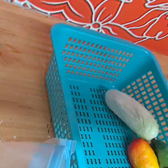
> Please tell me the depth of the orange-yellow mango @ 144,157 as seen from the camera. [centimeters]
About 46.2 cm
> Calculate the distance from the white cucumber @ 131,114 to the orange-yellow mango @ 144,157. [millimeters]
About 81 mm
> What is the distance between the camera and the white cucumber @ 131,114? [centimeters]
About 49.4 cm
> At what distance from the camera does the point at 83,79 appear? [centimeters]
About 53.8 cm
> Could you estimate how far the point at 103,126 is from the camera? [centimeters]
About 50.5 cm
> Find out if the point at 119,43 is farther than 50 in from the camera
No
